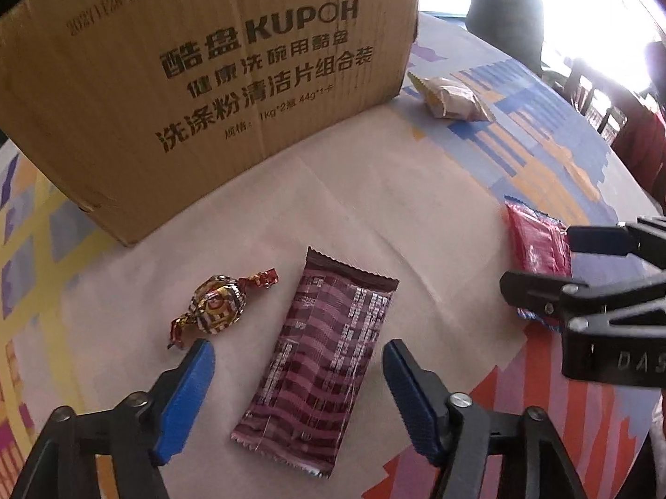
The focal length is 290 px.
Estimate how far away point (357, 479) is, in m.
0.103
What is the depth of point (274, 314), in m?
0.135
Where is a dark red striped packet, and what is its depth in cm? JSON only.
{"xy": [297, 417], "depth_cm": 11.0}
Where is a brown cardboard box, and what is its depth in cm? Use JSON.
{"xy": [146, 76], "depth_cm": 8.2}
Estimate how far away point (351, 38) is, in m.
0.119
